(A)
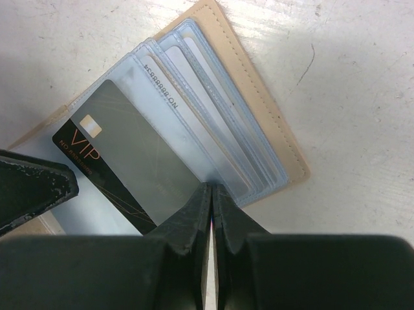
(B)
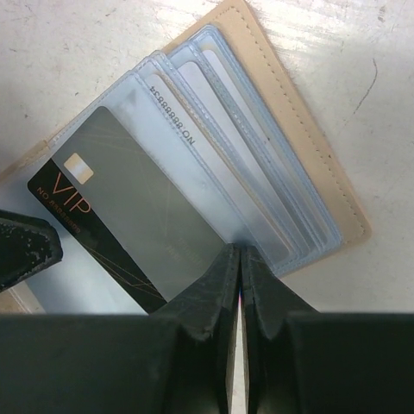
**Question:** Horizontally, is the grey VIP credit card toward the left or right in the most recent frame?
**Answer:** left

